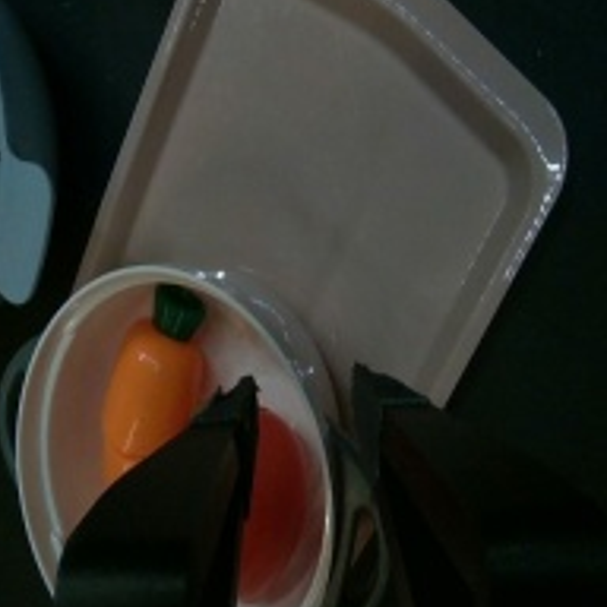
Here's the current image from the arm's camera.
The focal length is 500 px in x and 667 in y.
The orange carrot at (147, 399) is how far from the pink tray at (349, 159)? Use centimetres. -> 10.0 cm
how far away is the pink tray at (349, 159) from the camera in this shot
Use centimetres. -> 19.0 cm
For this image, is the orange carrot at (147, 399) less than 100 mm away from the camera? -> nope
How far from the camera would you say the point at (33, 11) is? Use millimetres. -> 211 mm
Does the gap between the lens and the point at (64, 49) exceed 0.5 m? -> nope
